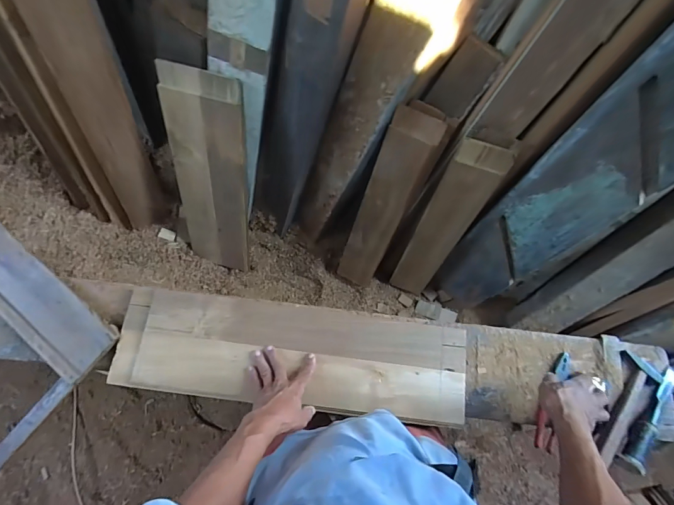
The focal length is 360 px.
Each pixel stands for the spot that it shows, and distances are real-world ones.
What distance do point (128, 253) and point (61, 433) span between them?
722mm

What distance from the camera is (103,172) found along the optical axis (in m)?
0.964

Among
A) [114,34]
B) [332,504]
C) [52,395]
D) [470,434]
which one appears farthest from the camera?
[470,434]

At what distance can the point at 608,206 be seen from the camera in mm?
701

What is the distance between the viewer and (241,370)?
2.222ft

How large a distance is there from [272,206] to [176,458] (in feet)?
3.013

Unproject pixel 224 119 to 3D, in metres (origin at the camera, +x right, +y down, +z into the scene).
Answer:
(-0.256, -0.303, 0.810)

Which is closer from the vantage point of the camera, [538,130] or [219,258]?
[538,130]

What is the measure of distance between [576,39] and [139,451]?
5.262 feet

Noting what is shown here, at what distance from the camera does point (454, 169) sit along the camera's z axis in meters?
0.796

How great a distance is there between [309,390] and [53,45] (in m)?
0.807

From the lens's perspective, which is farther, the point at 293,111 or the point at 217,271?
the point at 217,271

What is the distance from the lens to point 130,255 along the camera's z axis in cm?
110.2

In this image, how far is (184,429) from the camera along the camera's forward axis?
1.245 meters

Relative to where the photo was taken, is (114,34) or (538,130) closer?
(538,130)

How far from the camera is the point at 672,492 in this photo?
3.929ft

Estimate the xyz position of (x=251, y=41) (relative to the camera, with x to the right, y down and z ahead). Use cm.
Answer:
(-16.7, -41.2, 69.7)

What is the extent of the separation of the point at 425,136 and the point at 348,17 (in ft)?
0.965

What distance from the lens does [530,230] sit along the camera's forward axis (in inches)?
34.04

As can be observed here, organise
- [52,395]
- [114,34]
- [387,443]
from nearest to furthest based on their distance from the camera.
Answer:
[387,443] → [52,395] → [114,34]

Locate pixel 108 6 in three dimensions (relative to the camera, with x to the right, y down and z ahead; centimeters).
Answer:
(-52.8, -56.7, 82.2)

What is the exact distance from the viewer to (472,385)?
72.8 cm

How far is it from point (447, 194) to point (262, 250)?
66.0 centimetres
